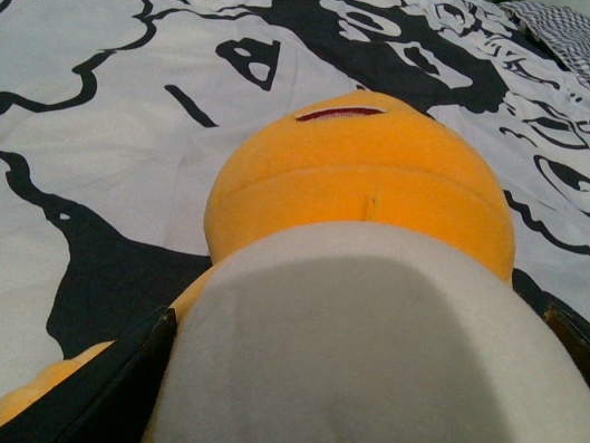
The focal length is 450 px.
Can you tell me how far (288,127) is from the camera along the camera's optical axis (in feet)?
0.401

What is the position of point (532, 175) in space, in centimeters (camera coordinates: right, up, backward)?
(20.7, 4.0, -37.6)

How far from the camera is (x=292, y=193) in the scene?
10.8 centimetres

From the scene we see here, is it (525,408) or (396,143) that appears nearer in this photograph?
(525,408)

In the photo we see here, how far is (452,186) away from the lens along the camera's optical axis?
10.7 cm

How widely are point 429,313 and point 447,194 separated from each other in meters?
0.045

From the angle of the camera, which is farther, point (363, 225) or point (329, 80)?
point (329, 80)

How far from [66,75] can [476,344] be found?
0.302 m

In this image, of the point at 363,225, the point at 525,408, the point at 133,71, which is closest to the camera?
the point at 525,408

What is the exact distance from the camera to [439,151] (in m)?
0.112

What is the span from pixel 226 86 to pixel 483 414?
1.031 feet

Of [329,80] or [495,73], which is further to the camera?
[495,73]

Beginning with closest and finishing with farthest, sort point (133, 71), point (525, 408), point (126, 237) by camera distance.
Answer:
point (525, 408) → point (126, 237) → point (133, 71)

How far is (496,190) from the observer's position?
0.118 m

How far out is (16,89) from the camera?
0.856 ft

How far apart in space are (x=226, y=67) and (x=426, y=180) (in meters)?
0.293

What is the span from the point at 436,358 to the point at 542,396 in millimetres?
17

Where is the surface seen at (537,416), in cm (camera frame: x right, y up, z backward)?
(3.5, -2.8, -6.2)

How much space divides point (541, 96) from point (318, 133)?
23.84 inches

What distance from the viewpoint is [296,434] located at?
0.063 metres

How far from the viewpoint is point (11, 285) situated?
168 millimetres

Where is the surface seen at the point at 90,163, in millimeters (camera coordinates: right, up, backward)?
(-105, 30, -232)

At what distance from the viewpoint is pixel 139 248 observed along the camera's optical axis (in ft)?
0.656
